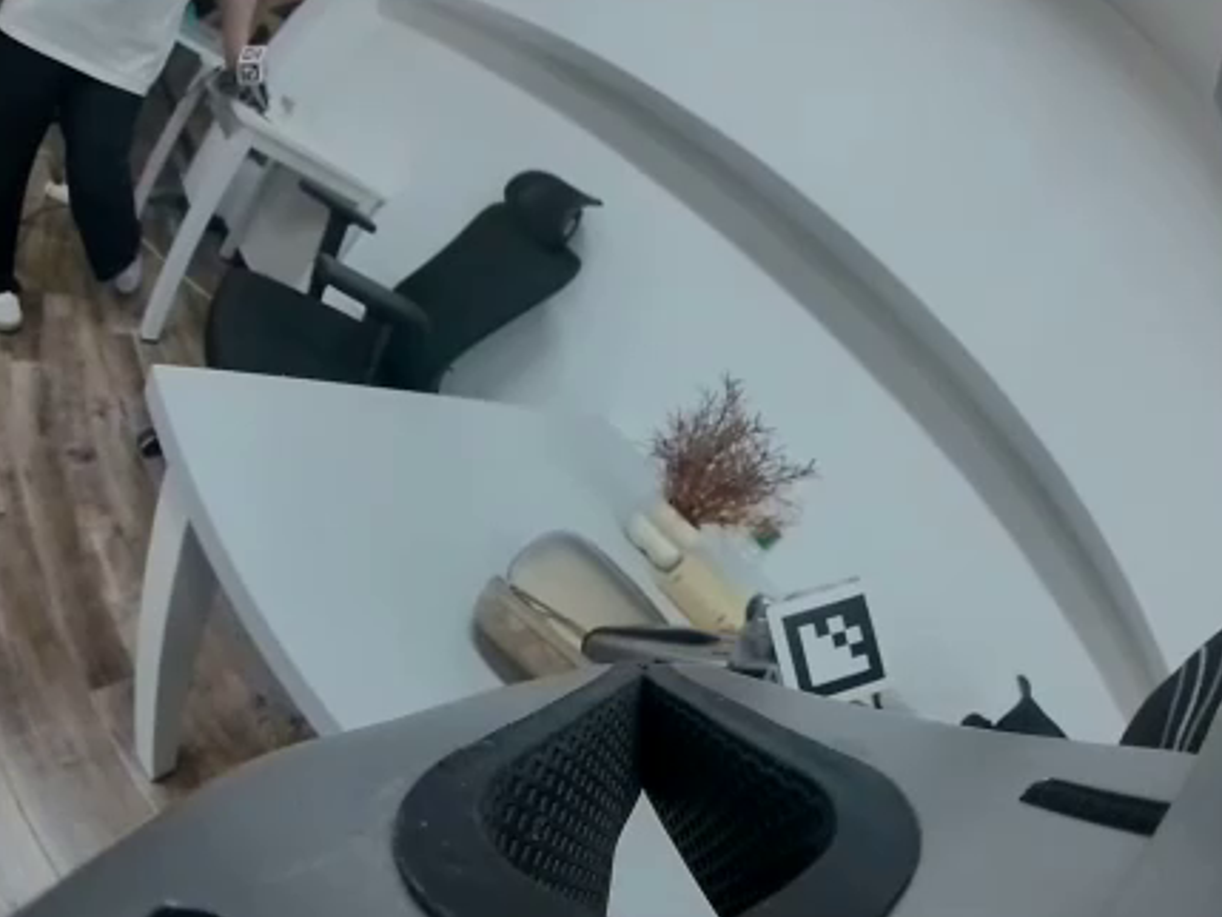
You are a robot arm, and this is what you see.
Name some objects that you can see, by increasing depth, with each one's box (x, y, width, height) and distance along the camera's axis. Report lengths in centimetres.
white fiducial marker cube: [766, 581, 123, 120]; 21.8 cm
beige tray: [473, 533, 194, 148]; 24.5 cm
reddish dried plant: [652, 376, 166, 157]; 56.1 cm
black office chair: [205, 171, 396, 222]; 102.3 cm

